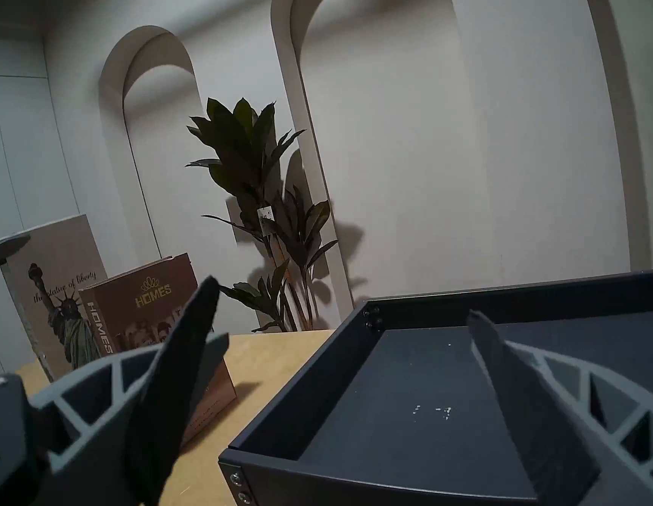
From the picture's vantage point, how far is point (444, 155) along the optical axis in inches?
64.18

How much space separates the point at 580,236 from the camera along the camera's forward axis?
1.324m

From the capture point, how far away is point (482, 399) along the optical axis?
0.372 meters

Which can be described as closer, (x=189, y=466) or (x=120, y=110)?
(x=189, y=466)

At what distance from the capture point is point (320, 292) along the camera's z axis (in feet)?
6.076

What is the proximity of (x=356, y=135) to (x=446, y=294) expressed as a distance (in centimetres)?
139.5

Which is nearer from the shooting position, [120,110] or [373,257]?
[373,257]

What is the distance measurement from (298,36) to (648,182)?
1750 millimetres

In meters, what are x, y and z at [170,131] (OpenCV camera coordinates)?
(-0.952, -0.728, 2.181)

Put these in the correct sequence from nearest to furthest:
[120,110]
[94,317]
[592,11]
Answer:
[94,317]
[592,11]
[120,110]

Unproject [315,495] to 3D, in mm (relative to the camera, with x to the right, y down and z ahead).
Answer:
(-9, 180, 263)

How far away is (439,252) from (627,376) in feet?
4.793

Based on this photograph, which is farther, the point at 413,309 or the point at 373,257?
the point at 373,257

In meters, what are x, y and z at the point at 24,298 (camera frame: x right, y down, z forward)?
(-0.501, 0.078, 0.566)

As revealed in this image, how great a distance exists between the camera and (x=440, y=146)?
1625 mm

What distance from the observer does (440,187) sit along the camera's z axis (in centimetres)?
167.3

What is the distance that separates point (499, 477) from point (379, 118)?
1.655 metres

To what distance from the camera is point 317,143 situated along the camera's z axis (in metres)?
1.863

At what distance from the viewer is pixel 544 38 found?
3.932ft

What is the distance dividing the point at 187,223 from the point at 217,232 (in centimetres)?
24.0

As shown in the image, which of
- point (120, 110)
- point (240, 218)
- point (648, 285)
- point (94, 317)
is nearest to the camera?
point (648, 285)

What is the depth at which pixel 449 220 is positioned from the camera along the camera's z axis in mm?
1698

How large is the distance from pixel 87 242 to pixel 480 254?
1.544 meters
